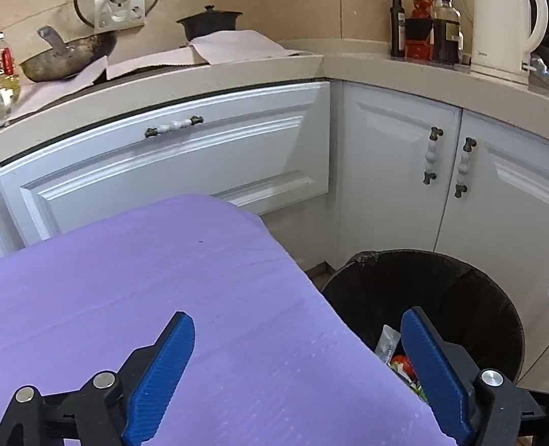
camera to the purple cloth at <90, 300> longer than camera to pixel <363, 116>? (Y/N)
N
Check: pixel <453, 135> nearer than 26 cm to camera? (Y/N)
N
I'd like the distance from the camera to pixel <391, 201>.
27.4 in from the camera.
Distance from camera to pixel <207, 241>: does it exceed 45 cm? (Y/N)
N
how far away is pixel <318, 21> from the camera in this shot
32.7 in or so.
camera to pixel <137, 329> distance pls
9.6 in.
